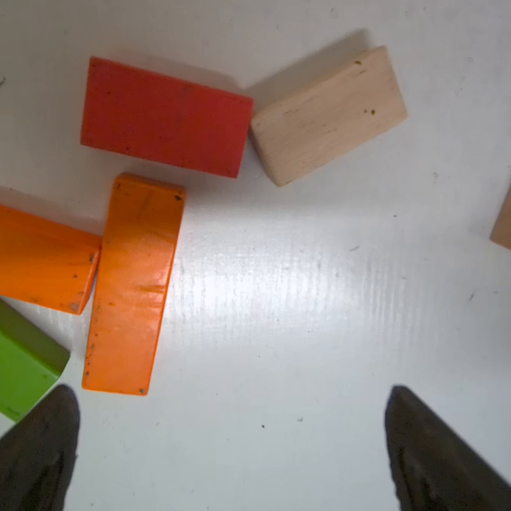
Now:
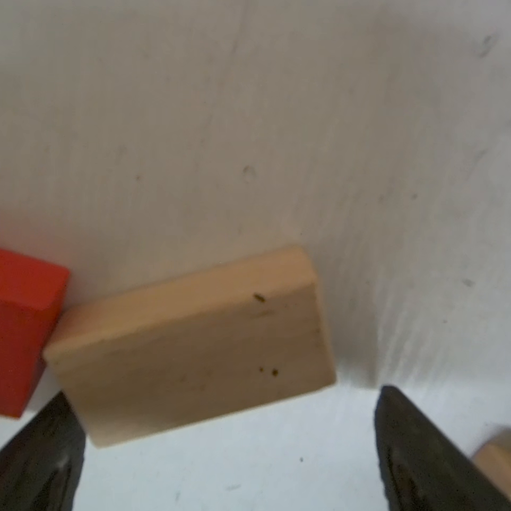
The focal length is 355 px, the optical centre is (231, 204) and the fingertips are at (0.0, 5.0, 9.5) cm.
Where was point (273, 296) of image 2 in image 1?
[365, 59]
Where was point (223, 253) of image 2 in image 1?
[328, 63]
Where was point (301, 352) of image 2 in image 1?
[385, 95]
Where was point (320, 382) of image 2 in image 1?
[399, 115]
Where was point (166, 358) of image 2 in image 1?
[314, 112]
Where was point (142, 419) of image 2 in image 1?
[305, 159]
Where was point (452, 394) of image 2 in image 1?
[480, 144]
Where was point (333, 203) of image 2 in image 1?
[382, 21]
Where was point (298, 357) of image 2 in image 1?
[384, 99]
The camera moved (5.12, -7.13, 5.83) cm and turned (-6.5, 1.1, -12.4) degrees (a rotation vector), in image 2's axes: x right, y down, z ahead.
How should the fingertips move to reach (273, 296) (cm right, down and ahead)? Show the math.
Same point in image 1: (365, 59)
Lens distortion: small, but non-square pixels can throw off triangulation
Depth ≈ 7.1 cm
Right of the camera ≈ 0.8 cm
Down from the camera ≈ 1.7 cm
Offset = (right, down, depth) - fingertips = (0.8, 1.7, 7.1) - (0.0, 5.0, 9.5) = (0.8, -3.3, -2.4) cm
Is that point where the fingertips would close? no
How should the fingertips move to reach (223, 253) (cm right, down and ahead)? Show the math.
Same point in image 1: (328, 63)
Lens distortion: small, but non-square pixels can throw off triangulation
Depth ≈ 8.2 cm
Right of the camera = (x - centre x) × depth / focal length = (223 - 231) × 8.2 / 355 = -0.2 cm
Down from the camera = (y - centre y) × depth / focal length = (253 - 204) × 8.2 / 355 = 1.1 cm
Offset = (right, down, depth) - fingertips = (-0.2, 1.1, 8.2) - (0.0, 5.0, 9.5) = (-0.2, -3.9, -1.3) cm
Is that point where the fingertips would close? no
